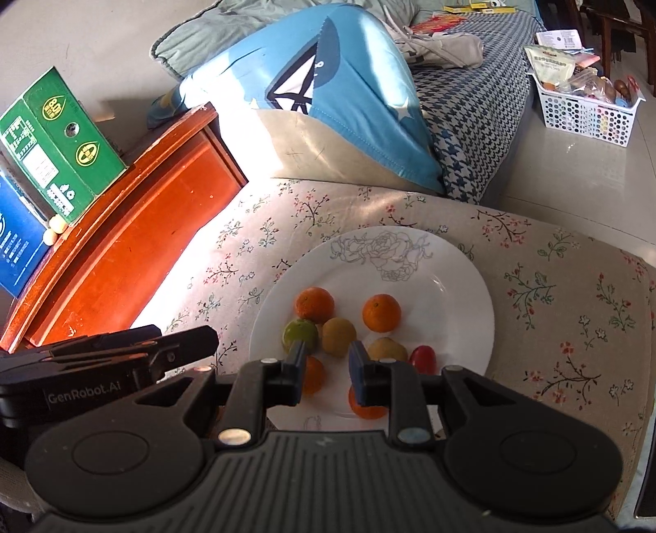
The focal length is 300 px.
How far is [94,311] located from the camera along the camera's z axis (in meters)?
0.357

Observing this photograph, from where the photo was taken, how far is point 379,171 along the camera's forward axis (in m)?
0.318

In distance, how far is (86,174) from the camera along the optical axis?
28.6 centimetres

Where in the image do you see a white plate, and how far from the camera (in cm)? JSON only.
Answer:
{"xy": [443, 279], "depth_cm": 23.0}

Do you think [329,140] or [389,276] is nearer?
[389,276]

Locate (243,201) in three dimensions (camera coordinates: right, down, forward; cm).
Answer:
(-12.5, -11.6, 45.7)

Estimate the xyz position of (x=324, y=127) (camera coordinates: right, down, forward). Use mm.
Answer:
(2, -161, 305)

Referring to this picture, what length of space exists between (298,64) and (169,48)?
474mm

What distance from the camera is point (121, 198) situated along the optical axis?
33.9 cm

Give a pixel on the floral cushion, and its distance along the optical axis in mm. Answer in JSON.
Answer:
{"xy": [554, 295], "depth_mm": 188}

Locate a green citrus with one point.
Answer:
(300,333)

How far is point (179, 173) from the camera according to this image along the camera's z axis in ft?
1.337

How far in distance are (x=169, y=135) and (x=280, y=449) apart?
43.9cm

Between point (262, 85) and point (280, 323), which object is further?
point (262, 85)

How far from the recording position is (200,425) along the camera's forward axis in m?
0.069

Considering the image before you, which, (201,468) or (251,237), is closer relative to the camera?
(201,468)

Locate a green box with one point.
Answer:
[62,140]

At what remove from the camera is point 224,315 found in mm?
328

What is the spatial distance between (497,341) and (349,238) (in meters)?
0.165

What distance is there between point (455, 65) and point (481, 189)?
0.249m

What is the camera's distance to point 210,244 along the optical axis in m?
0.422

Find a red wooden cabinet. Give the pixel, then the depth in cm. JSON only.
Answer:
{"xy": [135, 230], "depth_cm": 38.1}

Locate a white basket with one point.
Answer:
(586, 111)
